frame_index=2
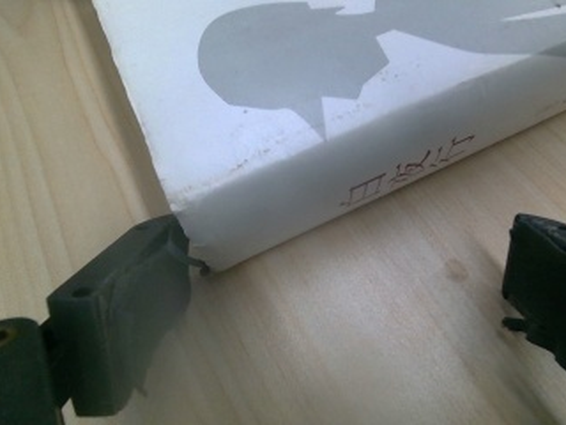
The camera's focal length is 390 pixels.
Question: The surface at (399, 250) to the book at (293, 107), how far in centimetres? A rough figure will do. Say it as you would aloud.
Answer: five centimetres

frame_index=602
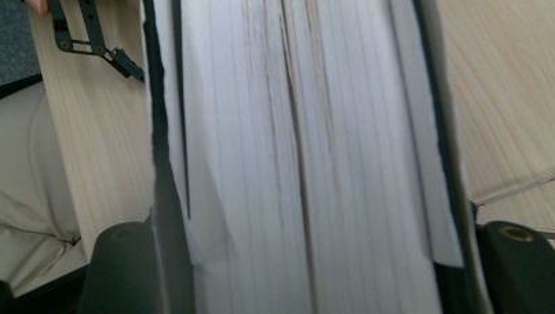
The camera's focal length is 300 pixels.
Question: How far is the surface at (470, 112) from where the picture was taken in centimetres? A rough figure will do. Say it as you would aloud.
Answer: twenty-six centimetres

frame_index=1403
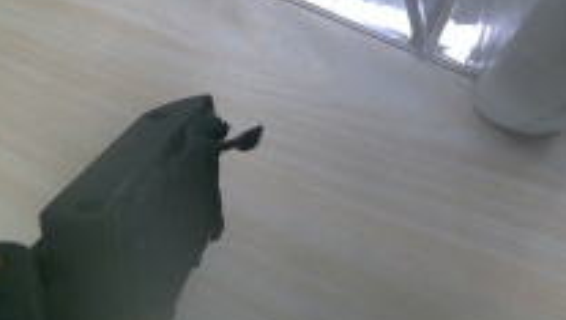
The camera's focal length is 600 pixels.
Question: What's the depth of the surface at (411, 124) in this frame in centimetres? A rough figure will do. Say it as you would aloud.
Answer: twenty-five centimetres

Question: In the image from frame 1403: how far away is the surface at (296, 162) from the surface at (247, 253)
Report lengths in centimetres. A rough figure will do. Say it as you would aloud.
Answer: four centimetres

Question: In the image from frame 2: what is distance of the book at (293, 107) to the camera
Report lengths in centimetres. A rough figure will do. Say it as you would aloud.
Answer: eight centimetres

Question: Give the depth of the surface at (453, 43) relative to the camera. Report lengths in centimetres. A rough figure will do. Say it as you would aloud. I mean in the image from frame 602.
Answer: twenty-eight centimetres

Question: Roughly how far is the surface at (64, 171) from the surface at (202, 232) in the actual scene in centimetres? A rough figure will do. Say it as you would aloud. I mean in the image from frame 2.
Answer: seven centimetres

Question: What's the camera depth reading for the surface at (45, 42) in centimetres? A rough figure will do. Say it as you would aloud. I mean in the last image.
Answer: thirty centimetres

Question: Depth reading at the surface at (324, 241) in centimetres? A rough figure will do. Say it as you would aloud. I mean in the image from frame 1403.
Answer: twenty-six centimetres

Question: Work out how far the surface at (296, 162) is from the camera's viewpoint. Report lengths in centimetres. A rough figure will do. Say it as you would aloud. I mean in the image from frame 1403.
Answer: twenty-six centimetres

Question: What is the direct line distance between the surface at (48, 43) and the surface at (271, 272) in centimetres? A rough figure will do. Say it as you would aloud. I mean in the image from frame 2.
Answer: thirteen centimetres

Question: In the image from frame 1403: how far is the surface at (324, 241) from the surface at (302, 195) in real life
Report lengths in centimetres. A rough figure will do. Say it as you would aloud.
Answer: two centimetres

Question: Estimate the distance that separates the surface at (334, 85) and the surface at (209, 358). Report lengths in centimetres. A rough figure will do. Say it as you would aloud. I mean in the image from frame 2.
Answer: seven centimetres

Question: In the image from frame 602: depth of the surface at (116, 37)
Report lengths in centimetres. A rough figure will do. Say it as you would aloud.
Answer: twenty-eight centimetres

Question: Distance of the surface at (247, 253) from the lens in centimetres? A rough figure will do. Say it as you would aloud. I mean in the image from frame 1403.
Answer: twenty-seven centimetres

